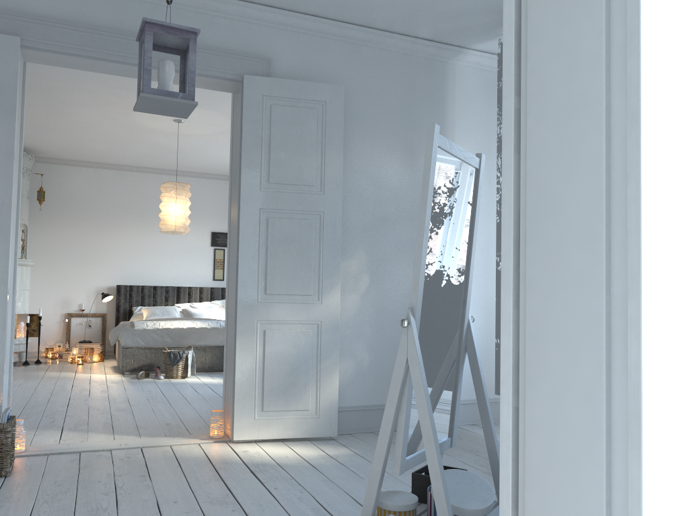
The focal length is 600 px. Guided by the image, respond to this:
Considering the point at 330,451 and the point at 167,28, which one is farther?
the point at 330,451

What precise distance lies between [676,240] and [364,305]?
3.21m

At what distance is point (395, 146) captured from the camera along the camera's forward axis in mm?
4324

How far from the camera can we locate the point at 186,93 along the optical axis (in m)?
2.45

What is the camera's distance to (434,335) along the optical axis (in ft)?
6.84

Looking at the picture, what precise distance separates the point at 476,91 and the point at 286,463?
309 cm

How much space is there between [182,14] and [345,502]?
10.0 feet

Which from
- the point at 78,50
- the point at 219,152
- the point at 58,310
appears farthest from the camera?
the point at 58,310

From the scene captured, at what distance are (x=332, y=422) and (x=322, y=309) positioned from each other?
0.74 metres

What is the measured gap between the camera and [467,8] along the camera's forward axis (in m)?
3.86

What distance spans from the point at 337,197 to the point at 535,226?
2775mm

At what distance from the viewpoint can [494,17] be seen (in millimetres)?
3977

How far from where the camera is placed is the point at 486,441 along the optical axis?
2.26m

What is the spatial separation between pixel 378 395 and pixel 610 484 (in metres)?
3.20

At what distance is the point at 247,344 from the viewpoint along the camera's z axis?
376cm

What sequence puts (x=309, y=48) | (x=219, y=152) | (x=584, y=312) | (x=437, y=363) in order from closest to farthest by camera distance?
(x=584, y=312) → (x=437, y=363) → (x=309, y=48) → (x=219, y=152)

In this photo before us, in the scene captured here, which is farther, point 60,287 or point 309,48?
point 60,287

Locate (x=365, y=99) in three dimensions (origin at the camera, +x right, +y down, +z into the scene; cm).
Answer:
(15, -121, 424)

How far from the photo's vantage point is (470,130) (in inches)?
180

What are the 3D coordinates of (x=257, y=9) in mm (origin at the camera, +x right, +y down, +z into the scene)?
(-564, -1684, 3861)

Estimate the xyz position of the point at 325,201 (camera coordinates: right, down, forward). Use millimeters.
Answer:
(-122, -442, 3926)

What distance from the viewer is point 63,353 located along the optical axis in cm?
806
